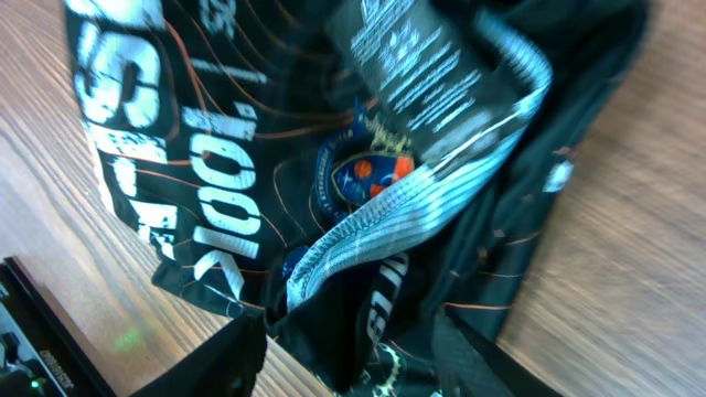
Of the spot at pixel (290,182) and the spot at pixel (163,324), the one with the larger depth is the spot at pixel (163,324).
Of the spot at pixel (571,203) and the spot at pixel (111,265), the camera is farther from the spot at pixel (111,265).
The distance between the lens and the spot at pixel (660,93) is 11cm.
Measured from the camera, the spot at pixel (537,183) is 11cm away.
The distance between the camera and the spot at pixel (412,304) comes out to 14cm.
distance from the spot at pixel (290,182) to the spot at pixel (111,265) is roughly 21cm
